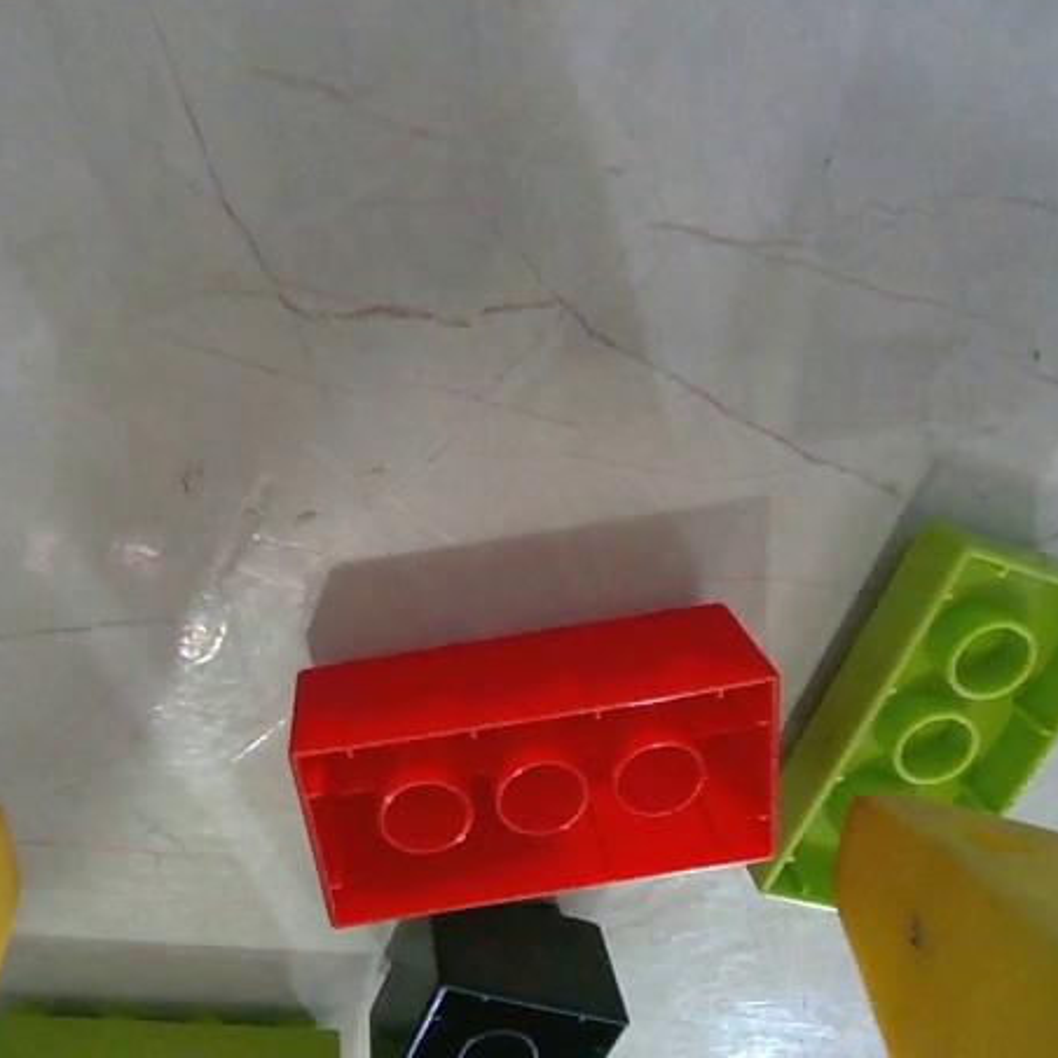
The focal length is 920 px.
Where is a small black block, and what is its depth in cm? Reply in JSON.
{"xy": [504, 981], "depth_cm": 13.8}
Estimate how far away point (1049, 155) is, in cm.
11.7
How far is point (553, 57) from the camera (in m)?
0.109
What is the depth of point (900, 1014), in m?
0.083
